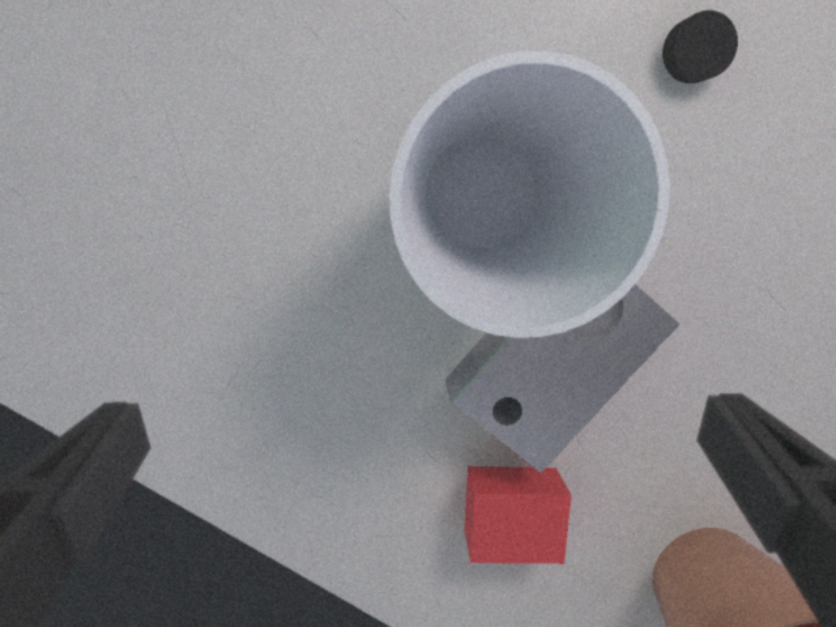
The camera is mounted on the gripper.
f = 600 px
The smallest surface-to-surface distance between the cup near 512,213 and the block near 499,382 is 14 millimetres.
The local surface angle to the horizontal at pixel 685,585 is 80 deg.
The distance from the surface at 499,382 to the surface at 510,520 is 67 millimetres.
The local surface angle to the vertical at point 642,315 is 90 deg.
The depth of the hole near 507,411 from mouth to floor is 23 millimetres.
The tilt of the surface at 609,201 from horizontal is 83 deg.
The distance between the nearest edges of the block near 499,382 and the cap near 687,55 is 78 millimetres.
